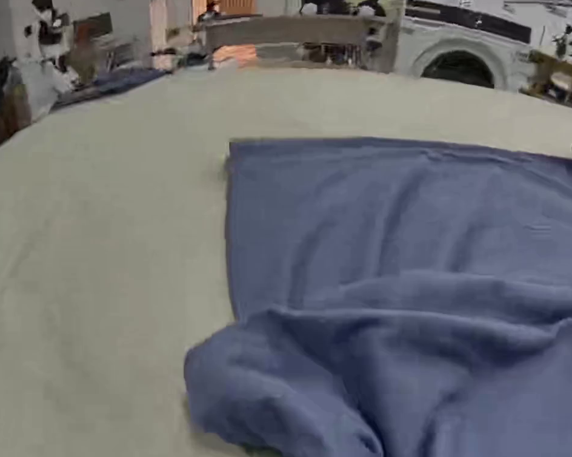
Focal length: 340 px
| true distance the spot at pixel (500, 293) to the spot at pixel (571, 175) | 27.5 cm. |
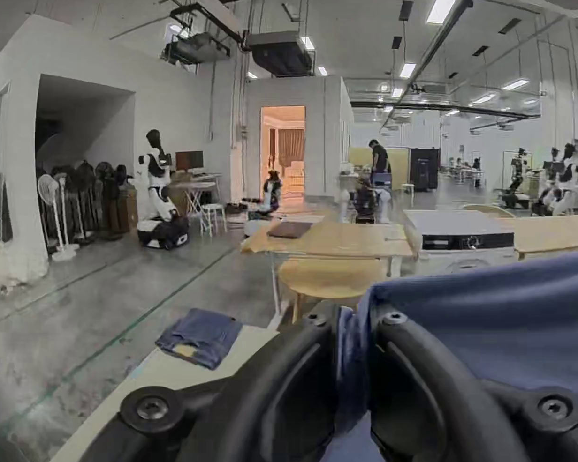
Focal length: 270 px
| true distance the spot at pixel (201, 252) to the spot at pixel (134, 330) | 164.1 cm. |
